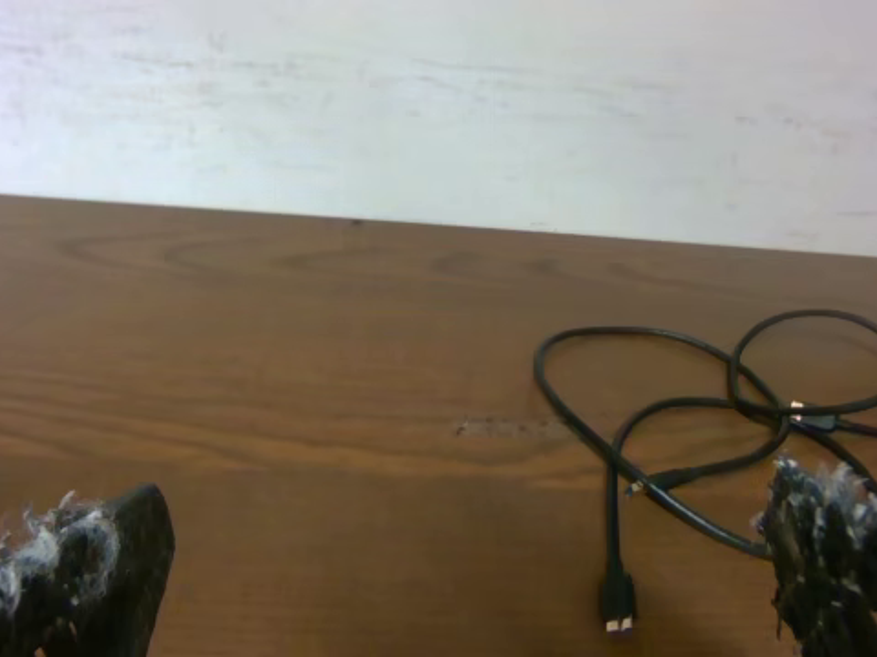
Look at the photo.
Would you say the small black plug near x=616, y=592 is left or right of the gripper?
Right.

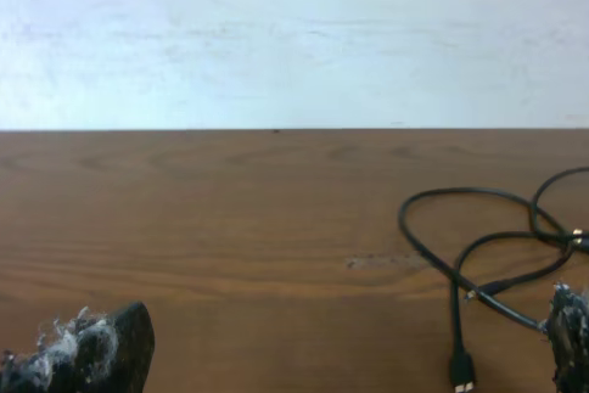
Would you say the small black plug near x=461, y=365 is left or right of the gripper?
Right.

